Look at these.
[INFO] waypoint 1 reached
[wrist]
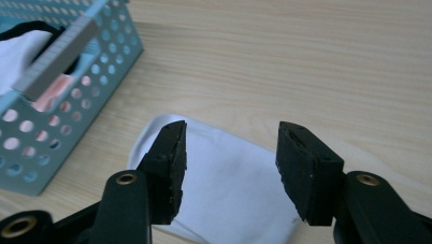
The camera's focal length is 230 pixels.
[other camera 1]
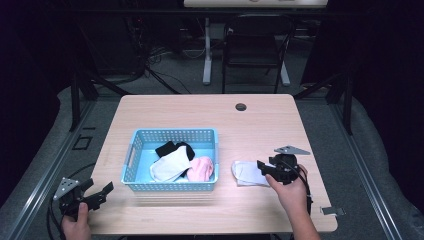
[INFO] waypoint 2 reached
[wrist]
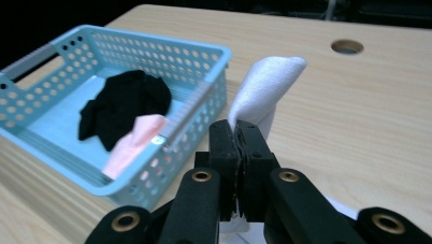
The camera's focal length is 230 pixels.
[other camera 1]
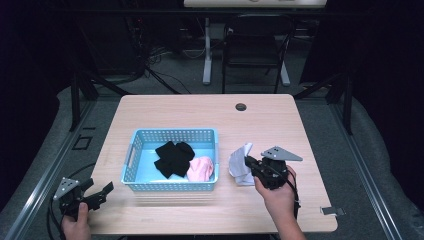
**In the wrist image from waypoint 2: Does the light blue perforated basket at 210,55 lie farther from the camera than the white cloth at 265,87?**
Yes

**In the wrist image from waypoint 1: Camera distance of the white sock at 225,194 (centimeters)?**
The white sock at 225,194 sits about 18.0 cm away.

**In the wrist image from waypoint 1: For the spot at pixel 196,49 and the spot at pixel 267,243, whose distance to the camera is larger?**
I'd go with the spot at pixel 196,49.

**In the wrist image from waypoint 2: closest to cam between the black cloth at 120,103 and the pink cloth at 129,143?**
The pink cloth is the nearer one.

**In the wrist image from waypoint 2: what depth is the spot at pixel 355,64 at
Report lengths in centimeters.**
I'd say 36.1 cm.

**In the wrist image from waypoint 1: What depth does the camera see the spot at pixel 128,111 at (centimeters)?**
It's about 23.6 cm away.

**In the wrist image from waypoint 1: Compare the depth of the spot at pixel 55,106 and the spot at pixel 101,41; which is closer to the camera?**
The spot at pixel 55,106 is in front.

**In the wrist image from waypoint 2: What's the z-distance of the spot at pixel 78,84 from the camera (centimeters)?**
40.3 cm.

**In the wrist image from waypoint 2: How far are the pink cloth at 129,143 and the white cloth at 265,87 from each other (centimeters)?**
Approximately 21.8 cm.

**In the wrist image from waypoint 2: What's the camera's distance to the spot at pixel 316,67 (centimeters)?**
Depth: 36.9 cm.

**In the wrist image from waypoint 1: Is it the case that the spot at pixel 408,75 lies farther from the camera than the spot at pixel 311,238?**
Yes

